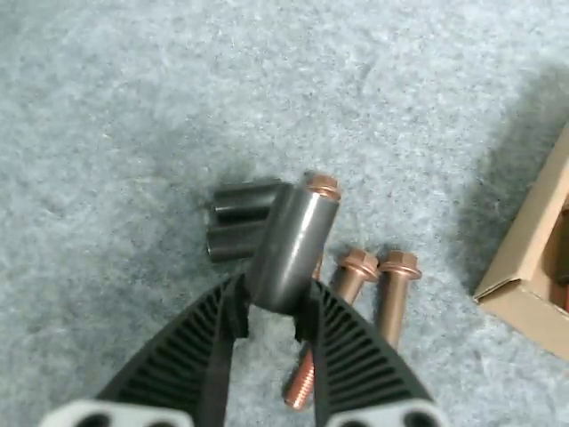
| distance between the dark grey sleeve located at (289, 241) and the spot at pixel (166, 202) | 4.2 inches. |
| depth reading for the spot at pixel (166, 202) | 8.0 inches. |
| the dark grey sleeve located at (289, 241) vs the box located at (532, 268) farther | The box. |
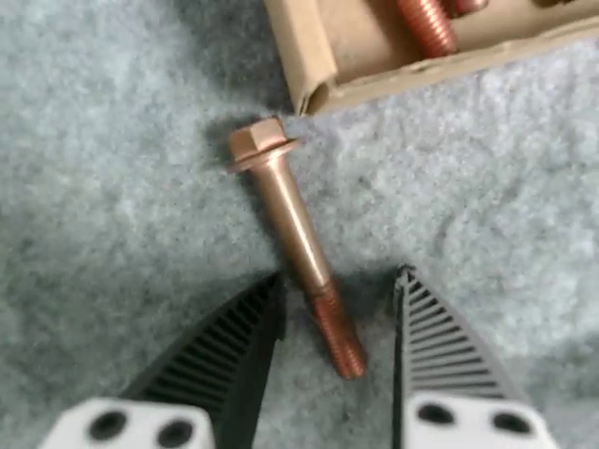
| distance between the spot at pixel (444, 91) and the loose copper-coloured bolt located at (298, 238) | 2.4 inches. |
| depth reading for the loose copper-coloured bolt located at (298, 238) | 4.6 inches. |
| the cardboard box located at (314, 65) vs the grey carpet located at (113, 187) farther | The grey carpet. |
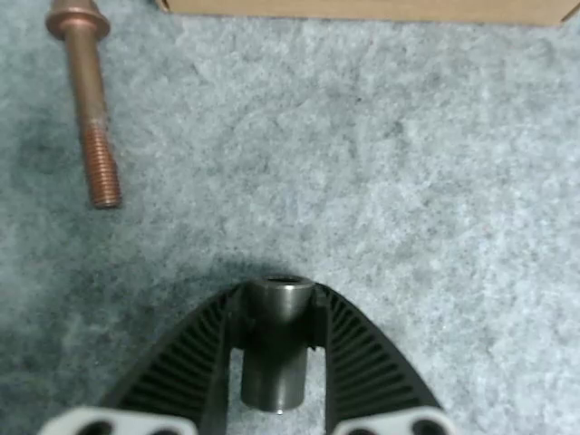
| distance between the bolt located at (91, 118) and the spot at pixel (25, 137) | 1.1 inches. |
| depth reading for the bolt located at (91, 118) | 5.4 inches. |
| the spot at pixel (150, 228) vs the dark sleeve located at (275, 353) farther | The spot at pixel (150, 228). |
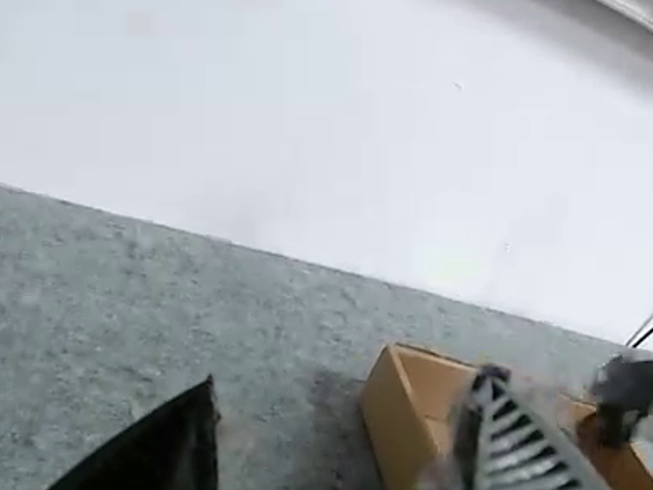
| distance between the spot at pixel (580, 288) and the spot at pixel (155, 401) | 17.3 inches. |
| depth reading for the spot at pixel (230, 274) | 18.3 inches. |
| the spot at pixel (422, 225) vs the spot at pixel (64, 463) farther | The spot at pixel (422, 225). |
